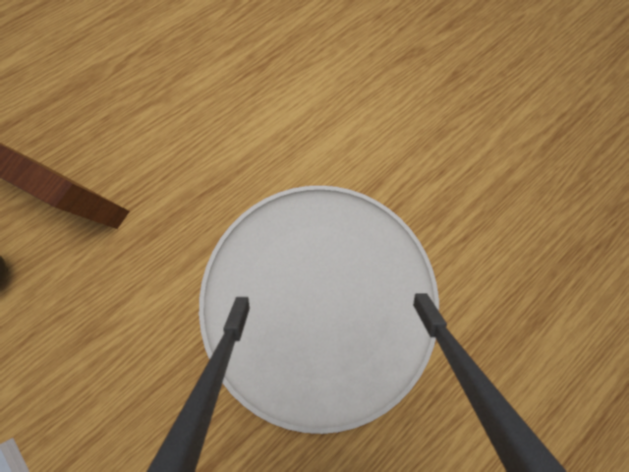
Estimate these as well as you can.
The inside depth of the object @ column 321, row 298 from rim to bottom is 1.9 centimetres.
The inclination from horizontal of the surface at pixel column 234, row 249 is 22°.
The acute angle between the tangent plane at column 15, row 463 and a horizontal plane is 90°.
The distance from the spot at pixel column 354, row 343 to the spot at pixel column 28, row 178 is 33.1 centimetres.
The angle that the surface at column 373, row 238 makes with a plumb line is 78°.
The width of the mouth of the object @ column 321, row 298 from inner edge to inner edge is 23.8 centimetres.
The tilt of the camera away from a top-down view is 12°.
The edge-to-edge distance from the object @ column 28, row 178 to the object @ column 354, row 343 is 11.2 centimetres.
